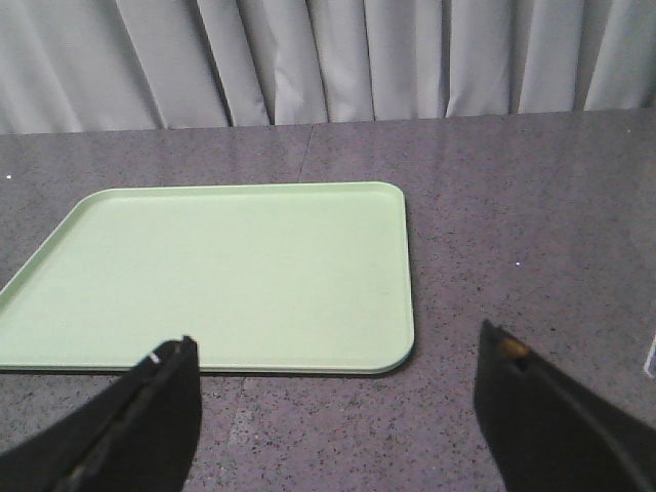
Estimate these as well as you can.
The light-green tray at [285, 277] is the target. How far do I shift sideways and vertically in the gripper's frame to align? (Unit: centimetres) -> left 4 cm, down 13 cm
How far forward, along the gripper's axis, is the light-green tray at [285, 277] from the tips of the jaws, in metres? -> 0.32 m
